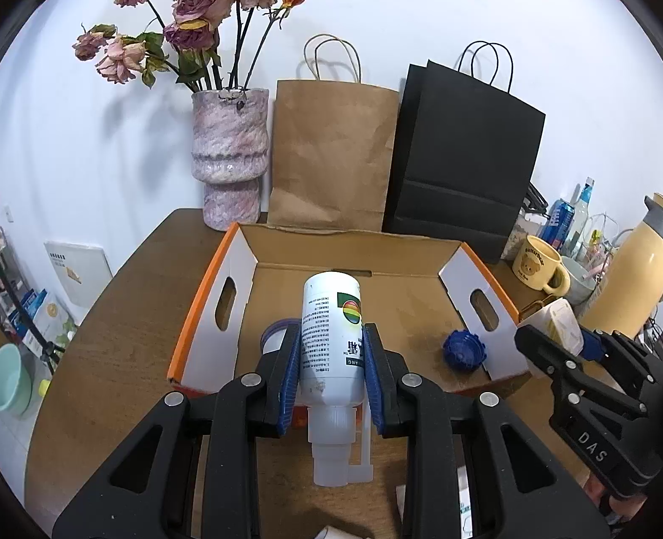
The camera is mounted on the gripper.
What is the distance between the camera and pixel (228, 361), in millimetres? around 215 mm
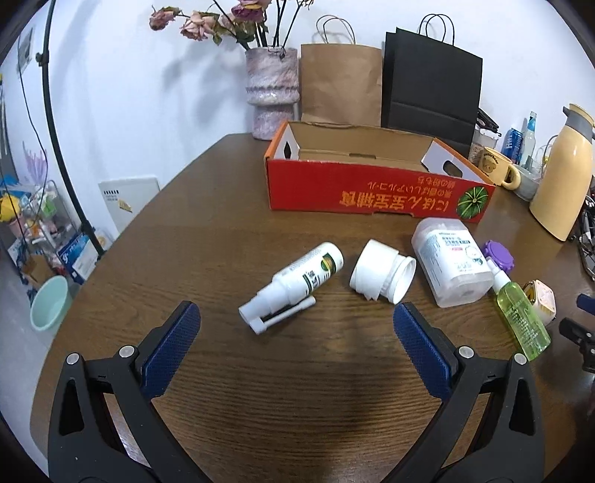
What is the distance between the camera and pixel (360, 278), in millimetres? around 168 mm
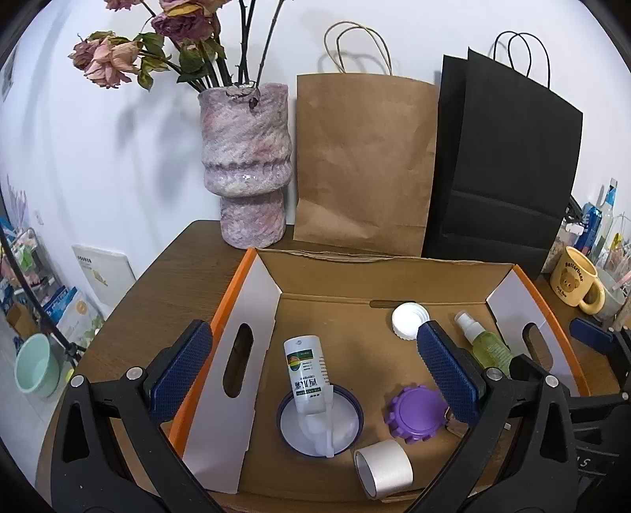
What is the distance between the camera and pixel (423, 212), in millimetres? around 327 mm
